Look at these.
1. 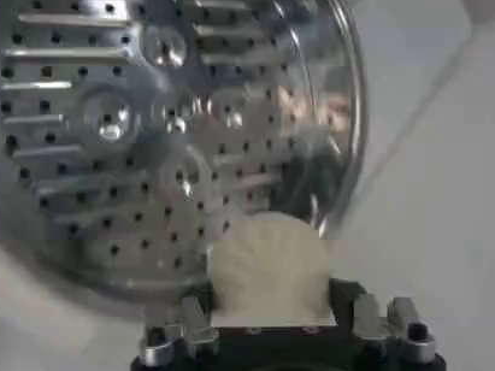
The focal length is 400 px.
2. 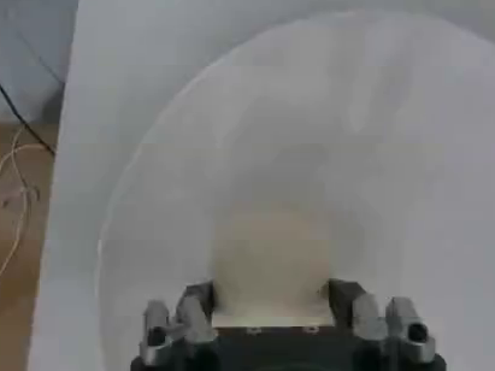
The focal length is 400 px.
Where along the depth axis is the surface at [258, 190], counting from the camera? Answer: I'd estimate 23.2 centimetres.
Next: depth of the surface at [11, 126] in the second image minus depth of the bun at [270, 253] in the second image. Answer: 78.2 centimetres more distance.
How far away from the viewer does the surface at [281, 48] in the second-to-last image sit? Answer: Its depth is about 37.8 centimetres.
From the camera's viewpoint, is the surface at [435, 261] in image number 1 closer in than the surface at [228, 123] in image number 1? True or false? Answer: false
